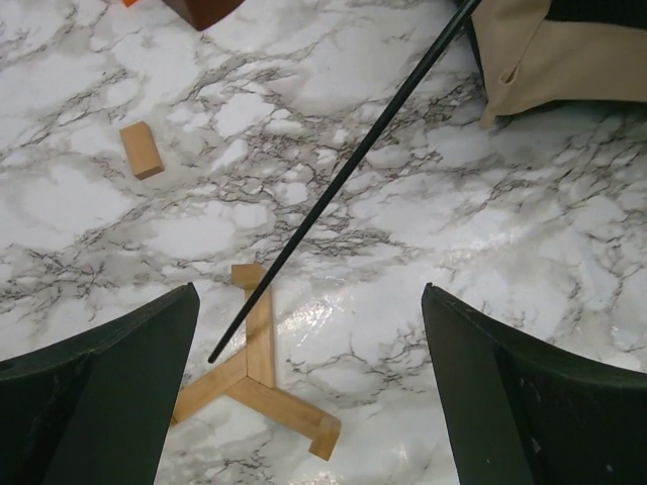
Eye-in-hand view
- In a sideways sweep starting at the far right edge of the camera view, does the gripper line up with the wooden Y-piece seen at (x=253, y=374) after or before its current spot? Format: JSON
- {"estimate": "after"}
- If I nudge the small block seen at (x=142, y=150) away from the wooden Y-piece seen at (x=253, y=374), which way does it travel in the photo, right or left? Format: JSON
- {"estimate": "left"}
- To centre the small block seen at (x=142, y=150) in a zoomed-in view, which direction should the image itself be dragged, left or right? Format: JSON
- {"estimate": "right"}
